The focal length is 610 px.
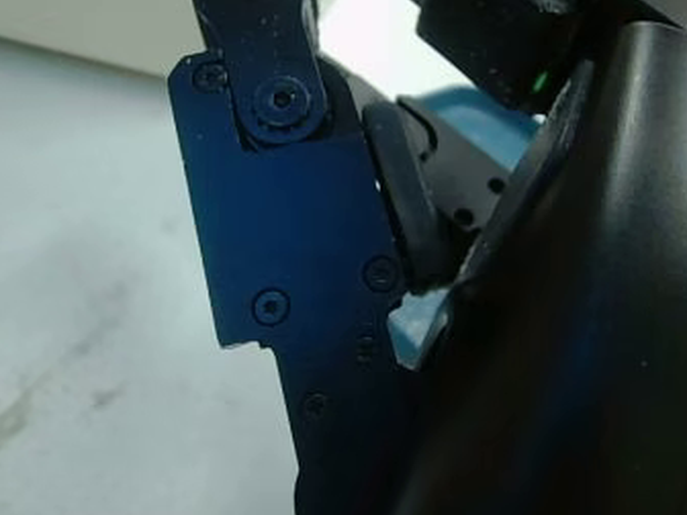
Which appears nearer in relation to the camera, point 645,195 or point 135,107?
point 645,195

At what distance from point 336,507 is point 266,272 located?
29mm

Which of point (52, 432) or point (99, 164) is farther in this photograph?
point (99, 164)

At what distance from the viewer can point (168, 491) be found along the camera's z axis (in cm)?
15.4

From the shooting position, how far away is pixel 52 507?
145 mm

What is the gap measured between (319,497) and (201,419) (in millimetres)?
93

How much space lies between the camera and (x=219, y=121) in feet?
0.26

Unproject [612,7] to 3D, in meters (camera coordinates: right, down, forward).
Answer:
(0.039, -0.037, 0.082)

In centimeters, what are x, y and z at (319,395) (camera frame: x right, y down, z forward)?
(-0.3, 1.6, 7.9)

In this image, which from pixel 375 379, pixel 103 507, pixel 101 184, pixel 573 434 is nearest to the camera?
pixel 573 434

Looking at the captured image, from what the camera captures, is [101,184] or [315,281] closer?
[315,281]

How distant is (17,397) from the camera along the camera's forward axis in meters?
0.16

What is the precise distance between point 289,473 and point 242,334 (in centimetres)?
9.5

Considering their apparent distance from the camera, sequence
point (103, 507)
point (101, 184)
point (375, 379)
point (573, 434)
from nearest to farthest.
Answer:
point (573, 434) < point (375, 379) < point (103, 507) < point (101, 184)

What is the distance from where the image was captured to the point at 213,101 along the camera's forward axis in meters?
0.08

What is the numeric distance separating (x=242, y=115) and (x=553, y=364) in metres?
0.05

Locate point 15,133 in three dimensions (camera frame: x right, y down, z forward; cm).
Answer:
(-10.1, -3.9, 20.4)

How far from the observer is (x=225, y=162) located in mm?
79

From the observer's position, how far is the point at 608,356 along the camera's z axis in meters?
0.05

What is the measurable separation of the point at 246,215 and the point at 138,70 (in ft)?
0.57

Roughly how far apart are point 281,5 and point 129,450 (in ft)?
0.38

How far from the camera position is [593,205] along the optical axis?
5.9 centimetres

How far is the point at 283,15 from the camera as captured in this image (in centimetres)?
7.7
